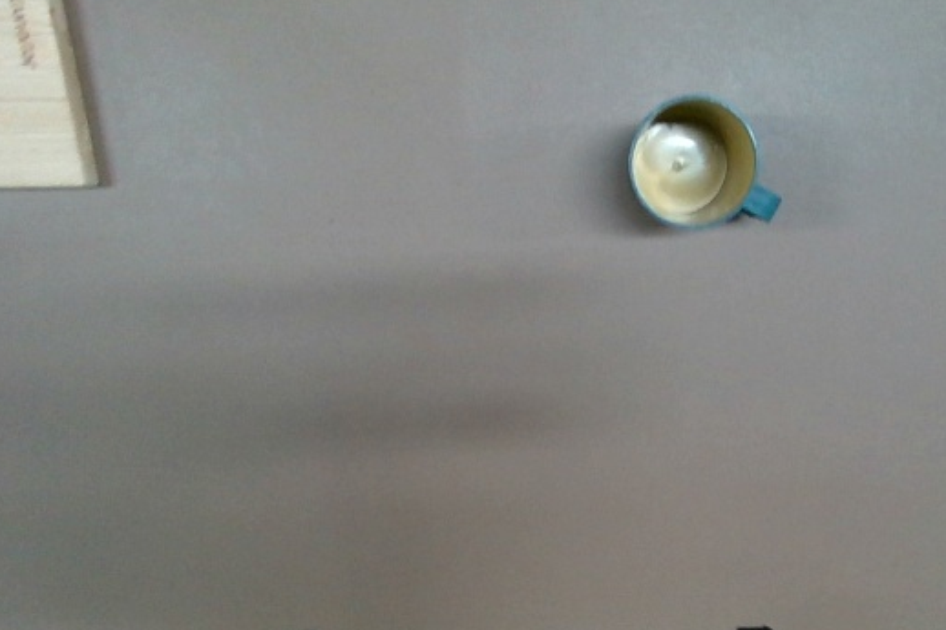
the cup near (693,150) span across: 92 mm
